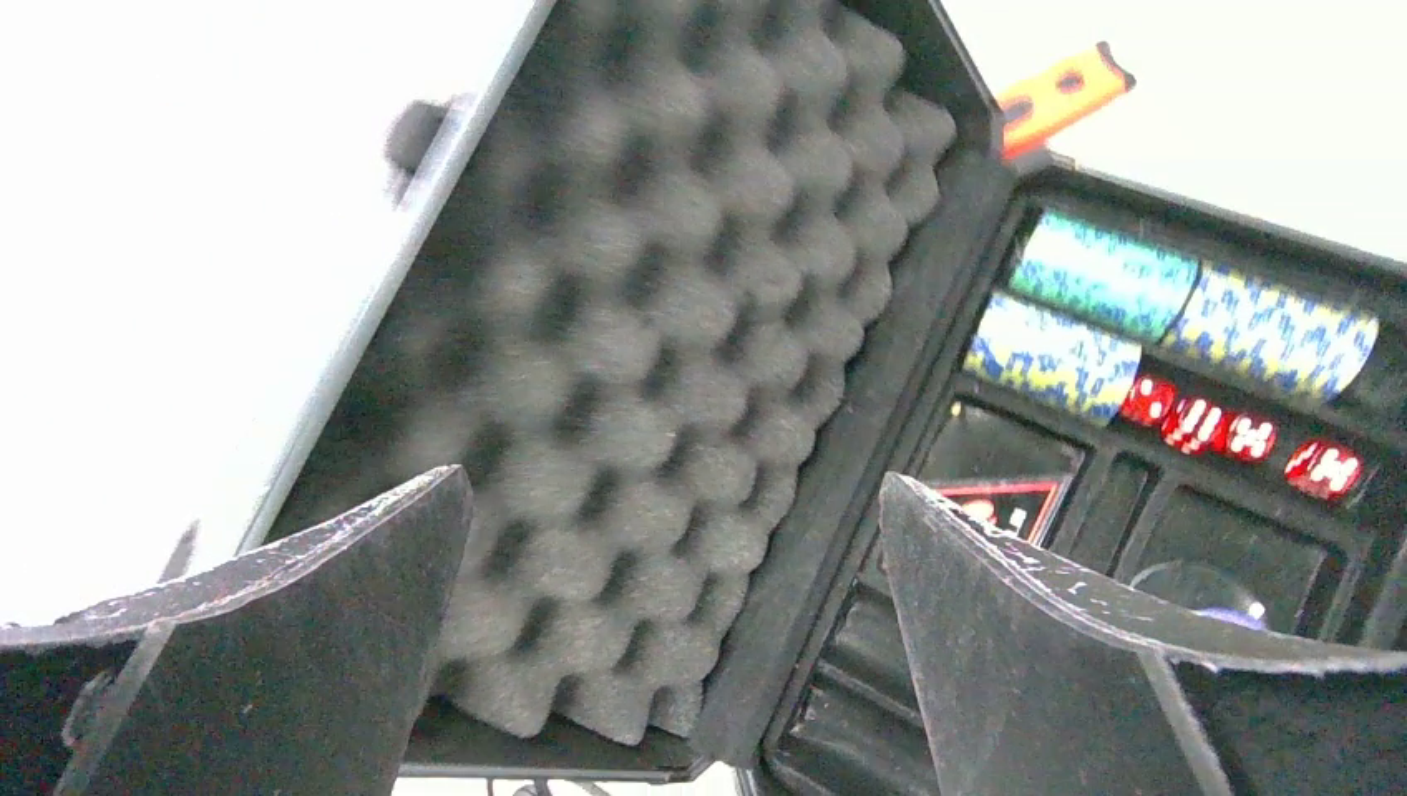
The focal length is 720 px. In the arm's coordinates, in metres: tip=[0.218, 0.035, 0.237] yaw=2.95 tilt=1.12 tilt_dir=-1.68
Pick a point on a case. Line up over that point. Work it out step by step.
Case: at (813, 722)
Where the gripper would land: (753, 528)
Error right in the image: about 0.021 m
Error up in the image: about -0.088 m
Image right, in the arm's axes = (cos(yaw), sin(yaw)) = (cos(2.95), sin(2.95)) = (-0.982, 0.190)
Image up, in the arm's axes = (-sin(yaw), cos(yaw)) = (-0.190, -0.982)
Move = error right * image right + error up * image up = 0.021 * (-0.982, 0.190) + (-0.088) * (-0.190, -0.982) = (-0.004, 0.090) m
Target = tip + move = (0.218, 0.035) + (-0.004, 0.090) = (0.214, 0.125) m
Length of the move = sqrt((-0.004)^2 + 0.090^2) = 0.090 m
Lined up before the move (within 0.02 m)? 0.090 >= 0.02, so no
